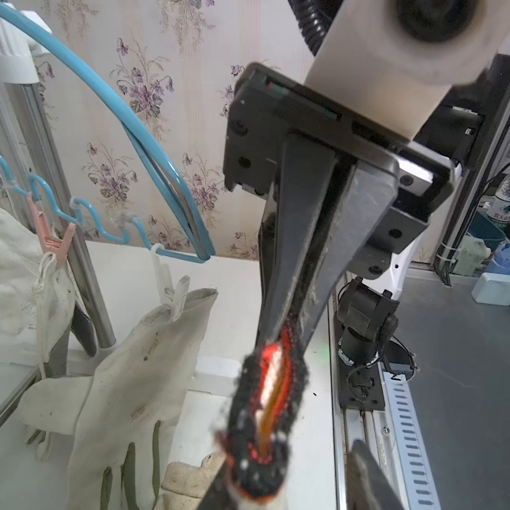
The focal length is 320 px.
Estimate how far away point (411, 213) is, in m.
0.146
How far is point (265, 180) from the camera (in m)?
0.149
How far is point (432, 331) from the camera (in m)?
0.642
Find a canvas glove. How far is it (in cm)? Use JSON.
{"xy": [120, 408], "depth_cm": 29.2}
